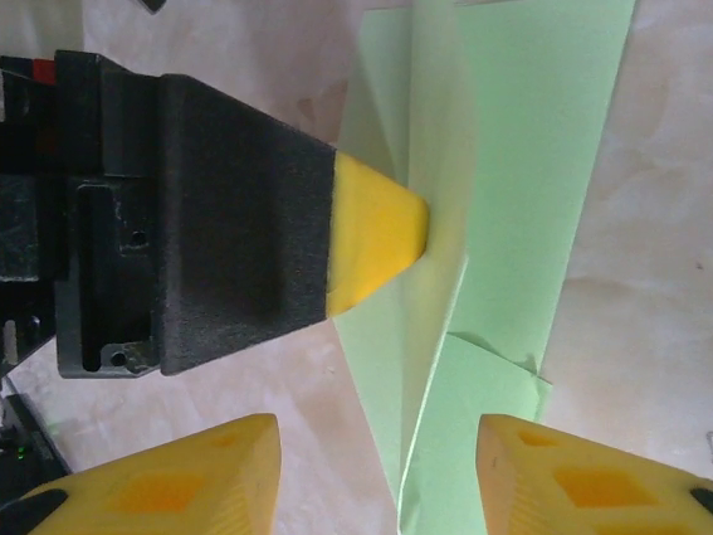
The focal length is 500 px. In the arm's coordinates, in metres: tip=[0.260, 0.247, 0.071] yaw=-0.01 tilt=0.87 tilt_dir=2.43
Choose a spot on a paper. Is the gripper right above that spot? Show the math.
Paper: pixel (527, 134)
Going straight down, the gripper lands at: (523, 388)
Gap right in the image ≈ 0.004 m
Gap up in the image ≈ 0.071 m
Image right, in the arm's axes = (cos(yaw), sin(yaw)) = (cos(-0.01), sin(-0.01)) = (1.000, -0.010)
Image up, in the arm's axes = (-sin(yaw), cos(yaw)) = (0.010, 1.000)
Move = gap right * image right + gap up * image up = 0.004 * (1.000, -0.010) + 0.071 * (0.010, 1.000) = (0.005, 0.071) m
Target = tip + move = (0.260, 0.247) + (0.005, 0.071) = (0.265, 0.318) m
Length of the move = sqrt(0.005^2 + 0.071^2) = 0.071 m
Lined up (within 0.02 m)? 0.071 >= 0.02, so no
